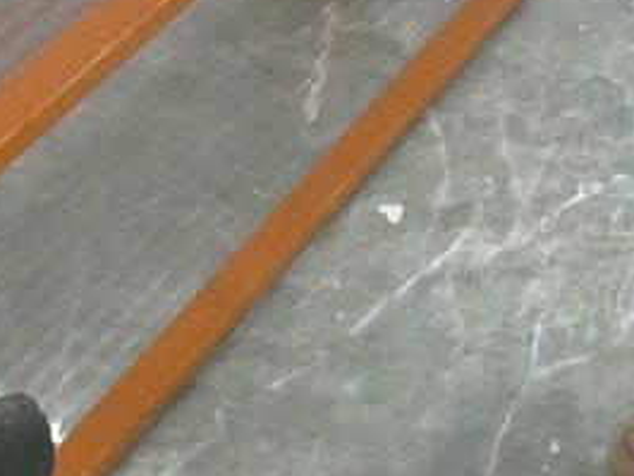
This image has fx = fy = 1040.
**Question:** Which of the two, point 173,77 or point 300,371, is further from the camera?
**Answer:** Point 173,77

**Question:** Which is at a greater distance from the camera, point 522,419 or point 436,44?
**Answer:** Point 436,44

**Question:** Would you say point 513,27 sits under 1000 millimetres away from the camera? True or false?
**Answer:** True

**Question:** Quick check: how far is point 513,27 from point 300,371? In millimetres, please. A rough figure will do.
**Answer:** 239 millimetres

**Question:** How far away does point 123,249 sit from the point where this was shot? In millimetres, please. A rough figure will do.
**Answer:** 477 millimetres

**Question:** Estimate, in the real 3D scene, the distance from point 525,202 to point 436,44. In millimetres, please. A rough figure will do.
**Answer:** 93 millimetres

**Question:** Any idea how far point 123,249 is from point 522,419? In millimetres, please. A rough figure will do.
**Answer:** 195 millimetres

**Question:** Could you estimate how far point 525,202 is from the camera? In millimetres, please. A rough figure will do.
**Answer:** 506 millimetres

